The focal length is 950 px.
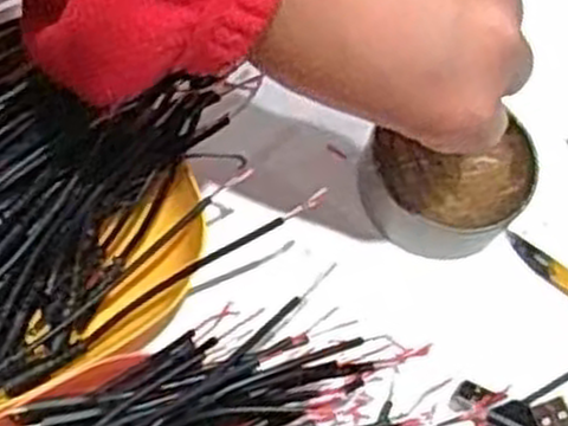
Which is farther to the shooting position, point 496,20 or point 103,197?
point 103,197

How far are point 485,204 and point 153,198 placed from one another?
0.418 ft

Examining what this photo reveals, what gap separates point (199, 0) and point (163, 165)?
0.336ft

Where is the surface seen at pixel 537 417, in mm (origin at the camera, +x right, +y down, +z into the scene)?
(87, 71, 342)

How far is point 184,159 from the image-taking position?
0.347 m

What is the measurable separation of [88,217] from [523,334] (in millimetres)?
171

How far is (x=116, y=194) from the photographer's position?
0.339 metres

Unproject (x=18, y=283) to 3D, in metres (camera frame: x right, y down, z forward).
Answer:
(-0.093, 0.025, 0.326)

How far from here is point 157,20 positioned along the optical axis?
254 mm

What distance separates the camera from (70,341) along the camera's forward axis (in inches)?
12.93

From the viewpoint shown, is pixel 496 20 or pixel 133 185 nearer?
pixel 496 20

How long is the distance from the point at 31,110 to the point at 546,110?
21.4cm

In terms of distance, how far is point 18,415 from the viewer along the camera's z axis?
0.978 feet

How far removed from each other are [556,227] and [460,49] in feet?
0.436

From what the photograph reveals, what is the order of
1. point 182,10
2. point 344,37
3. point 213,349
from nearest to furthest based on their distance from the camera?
point 182,10 < point 344,37 < point 213,349

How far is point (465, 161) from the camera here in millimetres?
383

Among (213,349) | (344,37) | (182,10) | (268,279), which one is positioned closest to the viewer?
(182,10)

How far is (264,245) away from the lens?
371mm

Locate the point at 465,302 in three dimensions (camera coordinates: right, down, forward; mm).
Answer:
(70, 34, 377)

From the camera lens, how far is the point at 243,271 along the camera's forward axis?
368 millimetres

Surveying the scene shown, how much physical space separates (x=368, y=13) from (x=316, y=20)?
15mm

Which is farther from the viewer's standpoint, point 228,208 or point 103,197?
point 228,208

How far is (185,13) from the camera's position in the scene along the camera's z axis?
0.833 feet
